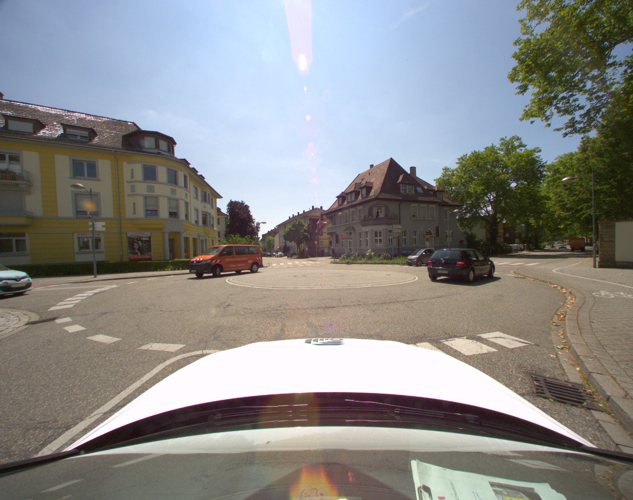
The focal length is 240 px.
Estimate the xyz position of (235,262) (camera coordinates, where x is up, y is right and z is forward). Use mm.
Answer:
(-847, -5450, 15026)

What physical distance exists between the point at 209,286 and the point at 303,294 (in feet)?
15.6

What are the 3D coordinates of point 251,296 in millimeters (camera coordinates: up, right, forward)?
(-1481, -2170, 7367)

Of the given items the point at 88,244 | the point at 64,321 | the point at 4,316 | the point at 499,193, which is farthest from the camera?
the point at 499,193

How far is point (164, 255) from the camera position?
23.8 meters

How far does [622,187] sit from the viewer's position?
552 inches

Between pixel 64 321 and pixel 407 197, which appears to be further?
pixel 407 197

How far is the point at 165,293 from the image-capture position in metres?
8.79

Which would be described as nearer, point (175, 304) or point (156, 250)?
point (175, 304)

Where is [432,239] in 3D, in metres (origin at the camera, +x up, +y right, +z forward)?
(1.31, 16.93, 35.92)

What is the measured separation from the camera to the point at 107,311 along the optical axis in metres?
6.56

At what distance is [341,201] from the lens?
42.3 metres

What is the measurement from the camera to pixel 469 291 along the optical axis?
7.83 metres

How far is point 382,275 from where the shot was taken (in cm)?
1278

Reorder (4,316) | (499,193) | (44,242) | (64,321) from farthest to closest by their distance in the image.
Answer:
1. (499,193)
2. (44,242)
3. (4,316)
4. (64,321)

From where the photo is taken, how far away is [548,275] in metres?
11.0

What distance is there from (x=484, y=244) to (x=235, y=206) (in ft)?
172

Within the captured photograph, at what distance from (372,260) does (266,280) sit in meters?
15.8

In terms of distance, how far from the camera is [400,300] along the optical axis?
6612 millimetres

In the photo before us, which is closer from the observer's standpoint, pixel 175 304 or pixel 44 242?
pixel 175 304

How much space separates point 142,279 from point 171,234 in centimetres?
1256

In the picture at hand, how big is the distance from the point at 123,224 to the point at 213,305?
2281cm

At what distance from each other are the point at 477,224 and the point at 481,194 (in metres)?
11.9
